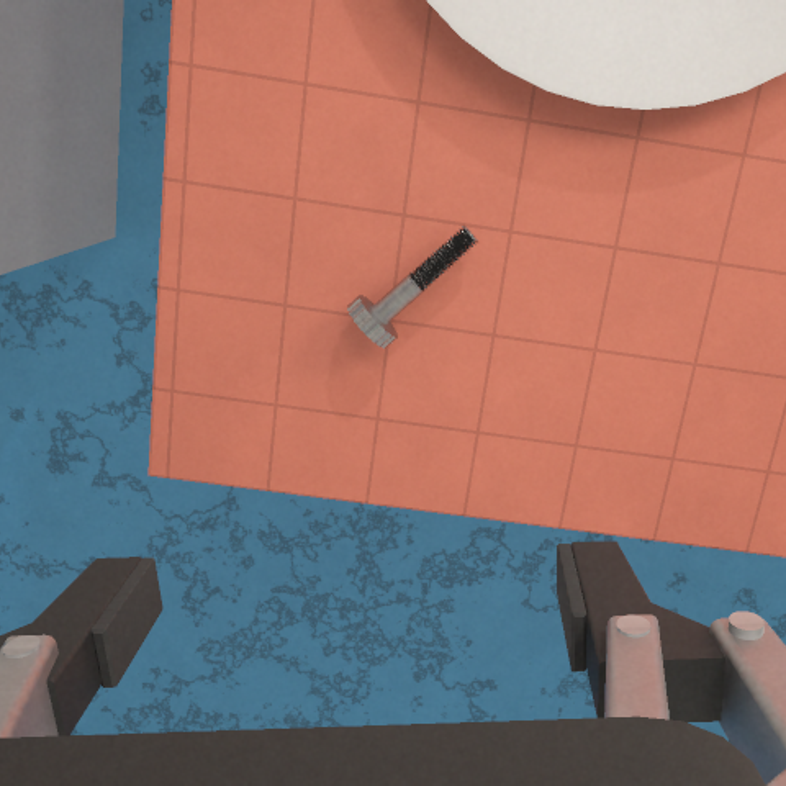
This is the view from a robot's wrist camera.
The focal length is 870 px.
- Work out how far the gripper fingertips are from the bolt seen at (406,290).
- Around 297 mm, I'd say.
- Work out how far the gripper fingertips are from the surface at (675,56).
- Around 341 mm, I'd say.
- Work out how far the gripper fingertips are from the surface at (218,420).
- Around 344 mm, I'd say.
